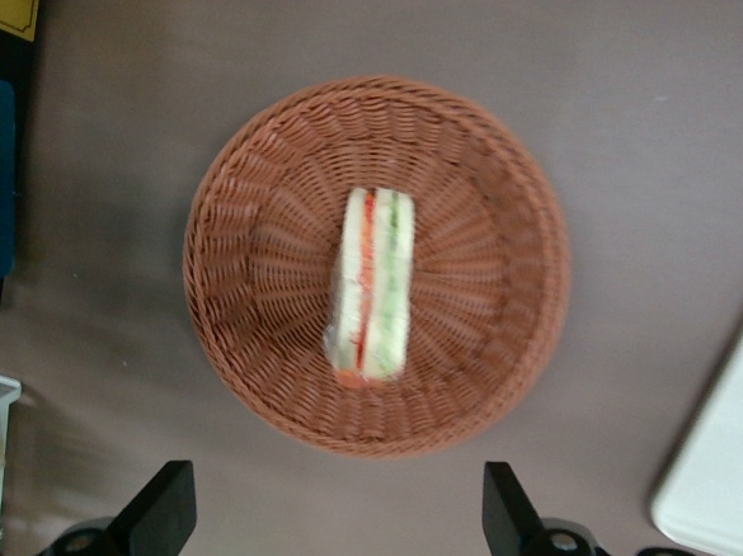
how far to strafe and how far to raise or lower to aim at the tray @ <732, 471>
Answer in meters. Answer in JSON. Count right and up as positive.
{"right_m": 0.328, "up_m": -0.135}
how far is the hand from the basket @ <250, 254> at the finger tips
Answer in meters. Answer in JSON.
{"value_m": 0.297}
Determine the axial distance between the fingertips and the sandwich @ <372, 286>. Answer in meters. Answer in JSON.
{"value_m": 0.187}
